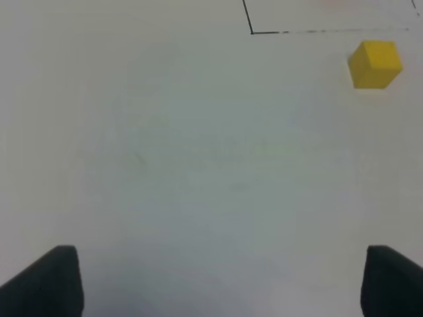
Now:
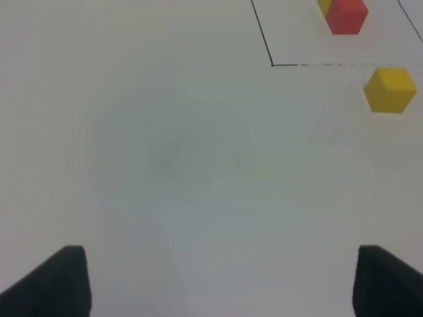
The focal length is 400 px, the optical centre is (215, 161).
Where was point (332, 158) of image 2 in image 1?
[313, 143]
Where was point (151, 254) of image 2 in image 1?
[129, 260]
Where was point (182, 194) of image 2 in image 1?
[159, 191]
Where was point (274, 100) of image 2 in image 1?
[254, 76]
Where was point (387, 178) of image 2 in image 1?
[368, 164]
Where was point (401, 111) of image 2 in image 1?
[384, 87]
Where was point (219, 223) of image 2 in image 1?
[199, 222]
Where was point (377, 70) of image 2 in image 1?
[363, 44]
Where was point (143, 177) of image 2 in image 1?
[116, 173]
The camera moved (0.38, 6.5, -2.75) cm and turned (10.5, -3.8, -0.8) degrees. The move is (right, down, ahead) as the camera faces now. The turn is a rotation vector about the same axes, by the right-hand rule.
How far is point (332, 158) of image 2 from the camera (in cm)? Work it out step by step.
Same point in image 1: (313, 143)
Lens distortion: small
Corrected for the turn = (313, 143) rotated by (-10.5, 3.8, 0.8) degrees = (342, 219)
Parallax in y = 219 - 158 = 61 px
Pixels from centre = 219 - 161 = 58 px
Depth = (focal length · move down - pixels from centre · move ahead) / parallax = (400 · 6.5 - 58 · (-2.75)) / 61 = (2600 - (-159.5)) / 61 = 2759.5 / 61 = 45.2 cm
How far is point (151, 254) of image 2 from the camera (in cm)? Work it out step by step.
Same point in image 1: (129, 260)
Lens distortion: small
Corrected for the turn = (129, 260) rotated by (-10.5, 3.8, 0.8) degrees = (150, 340)
Parallax in y = 340 - 254 = 86 px
Pixels from centre = 340 - 161 = 179 px
Depth = (focal length · move down - pixels from centre · move ahead) / parallax = (400 · 6.5 - 179 · (-2.75)) / 86 = (2600 - (-492.25)) / 86 = 3092.25 / 86 = 36.0 cm
